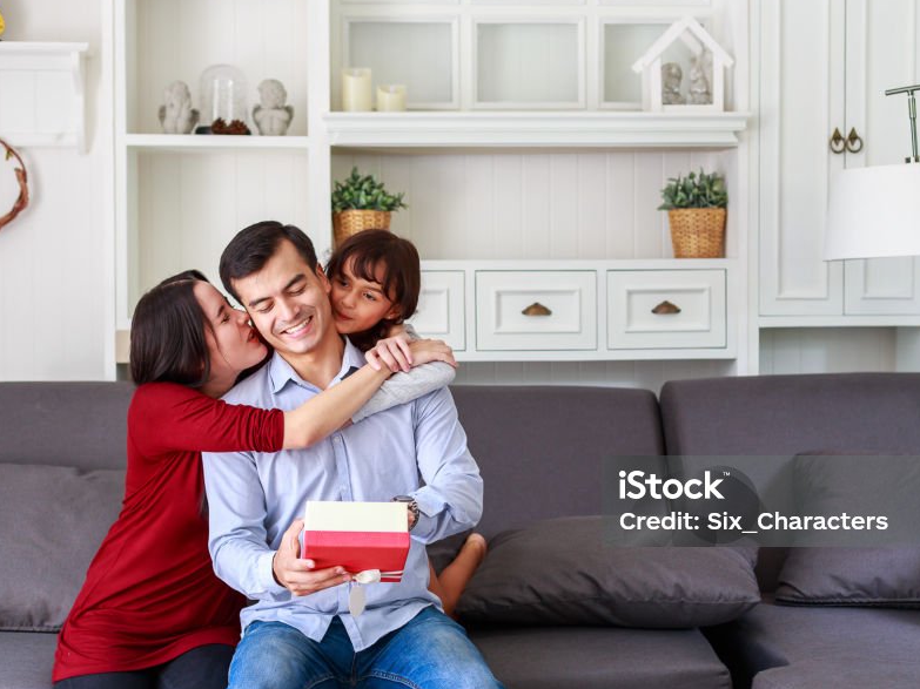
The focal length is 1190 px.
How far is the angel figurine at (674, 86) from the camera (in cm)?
327.0
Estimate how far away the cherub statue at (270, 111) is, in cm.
322.9
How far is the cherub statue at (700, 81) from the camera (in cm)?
325.4
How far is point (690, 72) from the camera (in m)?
3.227
